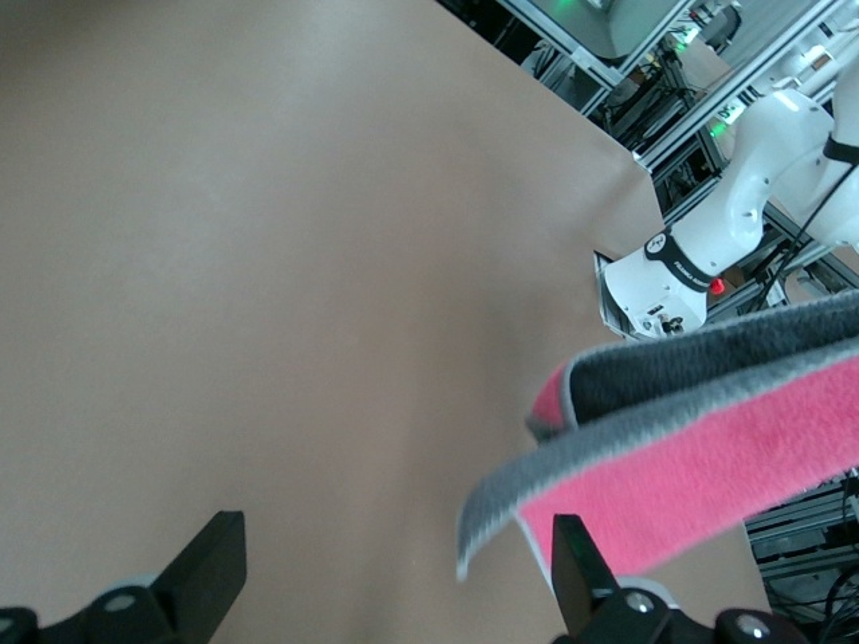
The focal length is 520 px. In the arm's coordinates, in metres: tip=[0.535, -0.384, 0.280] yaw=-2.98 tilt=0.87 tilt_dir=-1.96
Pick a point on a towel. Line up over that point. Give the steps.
Towel: pixel (673, 439)
Going straight down, the gripper lands at: (209, 621)
Gap right in the image: about 0.115 m
Gap up in the image: about 0.043 m
Image right, in the arm's axes = (cos(yaw), sin(yaw)) = (cos(-2.98), sin(-2.98)) = (-0.987, -0.161)
Image up, in the arm's axes = (-sin(yaw), cos(yaw)) = (0.161, -0.987)
Move = gap right * image right + gap up * image up = 0.115 * (-0.987, -0.161) + 0.043 * (0.161, -0.987) = (-0.107, -0.061) m
Target = tip + move = (0.535, -0.384) + (-0.107, -0.061) = (0.428, -0.445) m
Distance to move = sqrt((-0.107)^2 + (-0.061)^2) = 0.123 m
Lined up before moving (within 0.02 m)? 0.123 >= 0.02, so no
